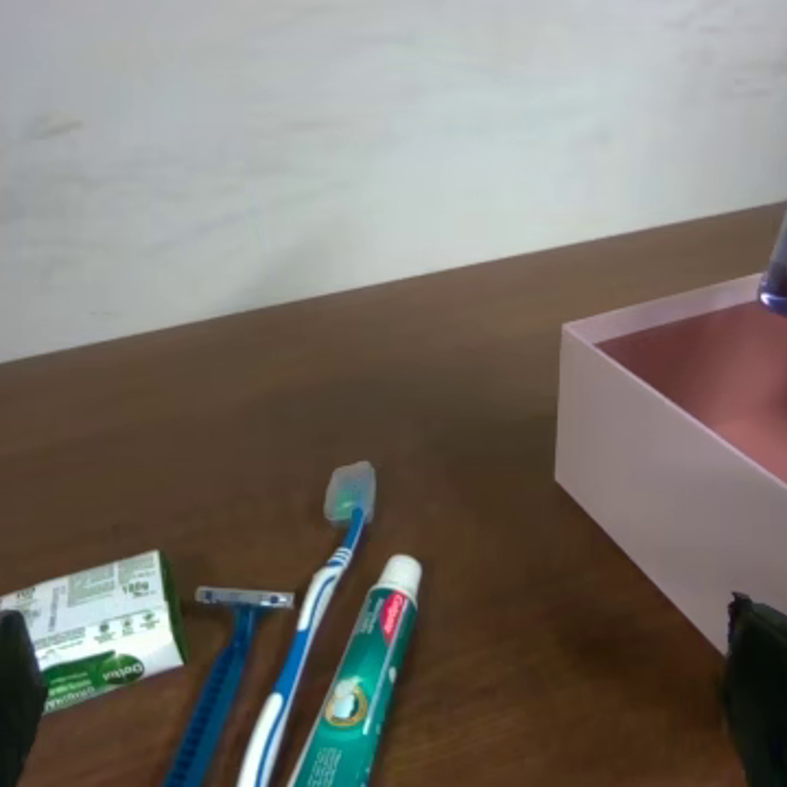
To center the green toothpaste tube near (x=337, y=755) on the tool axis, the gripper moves 16 mm to the left and 147 mm down.
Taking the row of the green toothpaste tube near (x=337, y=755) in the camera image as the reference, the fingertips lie above it.
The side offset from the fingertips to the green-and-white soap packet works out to 117 mm to the left.
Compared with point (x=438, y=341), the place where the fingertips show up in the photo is lower.
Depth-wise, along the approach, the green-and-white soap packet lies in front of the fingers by 152 mm.
